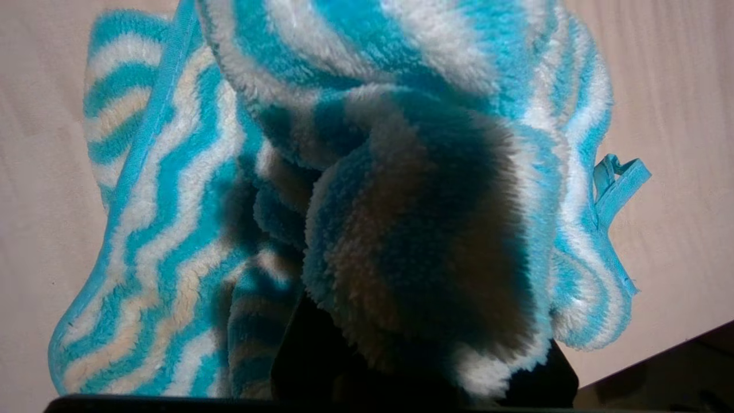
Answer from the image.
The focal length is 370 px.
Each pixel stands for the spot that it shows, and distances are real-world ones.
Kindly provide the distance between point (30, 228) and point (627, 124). approx. 27.7 centimetres
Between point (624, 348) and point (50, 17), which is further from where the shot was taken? point (624, 348)
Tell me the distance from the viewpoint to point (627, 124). approx. 19.0 centimetres
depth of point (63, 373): approx. 15.1 centimetres
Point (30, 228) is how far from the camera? approx. 14.7 centimetres
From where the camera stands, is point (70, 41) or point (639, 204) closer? point (70, 41)
